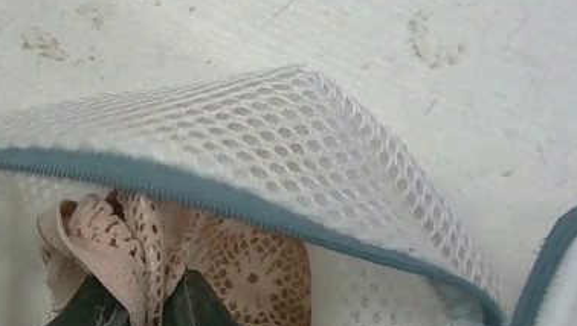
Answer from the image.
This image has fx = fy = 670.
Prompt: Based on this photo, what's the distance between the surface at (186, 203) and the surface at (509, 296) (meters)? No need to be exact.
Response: Around 0.15 m.

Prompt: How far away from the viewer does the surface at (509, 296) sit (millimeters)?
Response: Maybe 237 mm.

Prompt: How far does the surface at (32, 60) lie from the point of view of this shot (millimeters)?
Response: 254 mm.

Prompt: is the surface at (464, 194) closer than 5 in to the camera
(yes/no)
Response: no

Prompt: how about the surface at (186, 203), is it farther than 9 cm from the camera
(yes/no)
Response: yes

